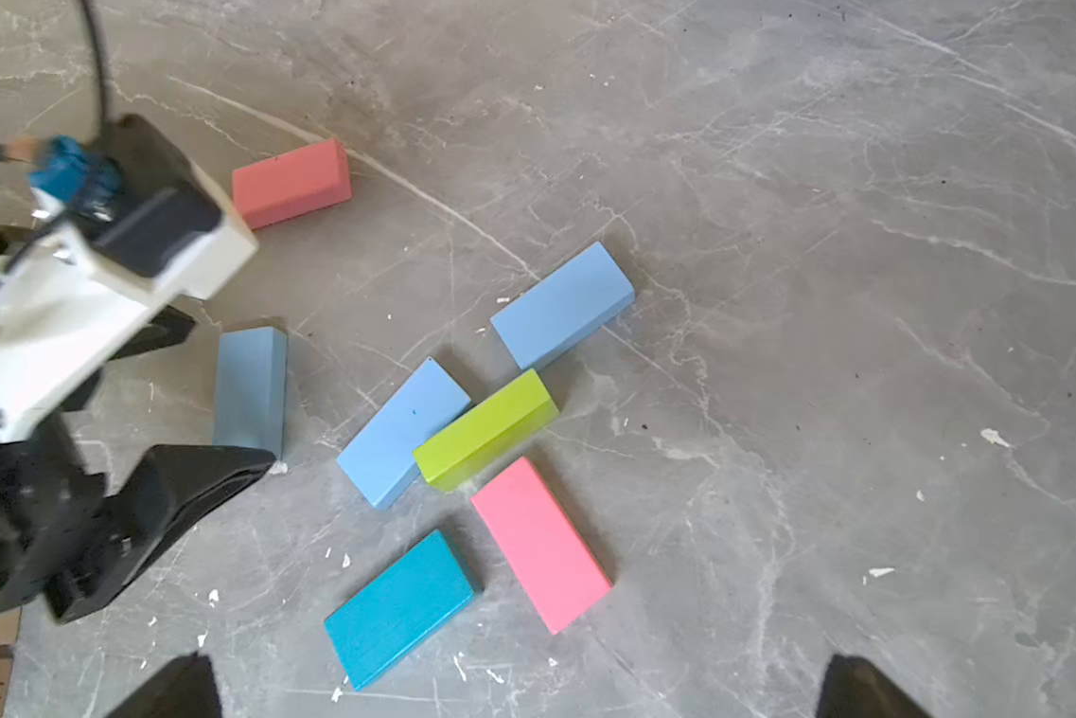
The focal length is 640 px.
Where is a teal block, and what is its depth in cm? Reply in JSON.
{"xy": [398, 607], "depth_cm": 25.7}
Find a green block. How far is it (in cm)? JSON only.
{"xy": [485, 429], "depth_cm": 26.2}
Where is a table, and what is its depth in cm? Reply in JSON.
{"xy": [953, 246], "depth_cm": 28.0}
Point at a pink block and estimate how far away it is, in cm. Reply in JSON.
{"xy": [538, 541], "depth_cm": 25.6}
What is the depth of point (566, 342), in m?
0.287
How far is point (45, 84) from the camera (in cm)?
41.5
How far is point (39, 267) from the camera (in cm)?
17.6
